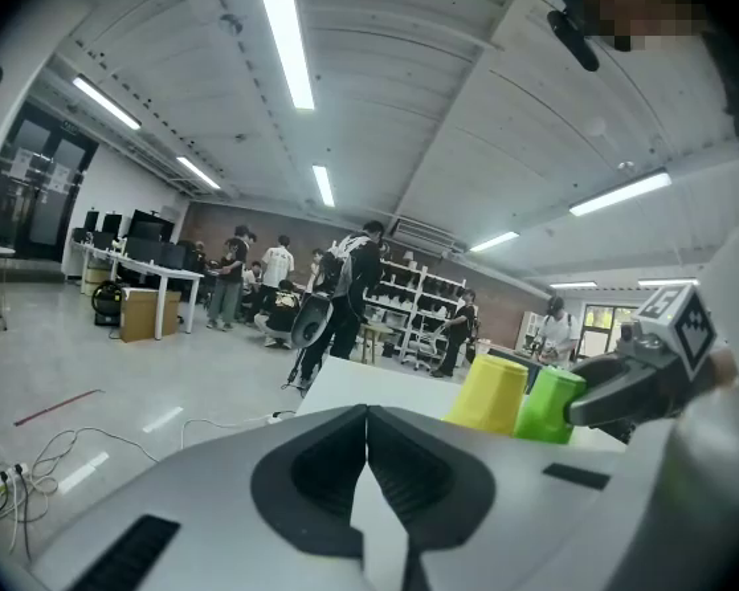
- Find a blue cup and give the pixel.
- I can't tell, because I don't see any blue cup.
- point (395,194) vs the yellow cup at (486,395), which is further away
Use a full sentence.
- When point (395,194) and the yellow cup at (486,395) are compared by camera distance, the farther is point (395,194).
